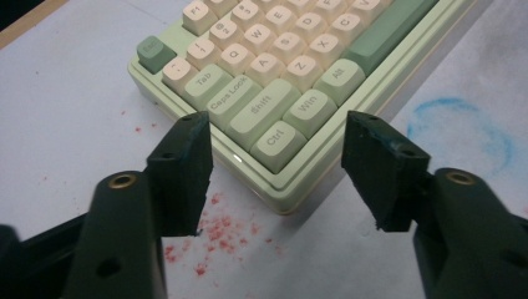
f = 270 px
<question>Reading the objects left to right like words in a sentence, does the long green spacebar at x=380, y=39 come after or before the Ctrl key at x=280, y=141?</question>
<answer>After</answer>
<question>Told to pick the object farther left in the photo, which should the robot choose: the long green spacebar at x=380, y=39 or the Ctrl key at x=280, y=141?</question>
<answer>The Ctrl key</answer>
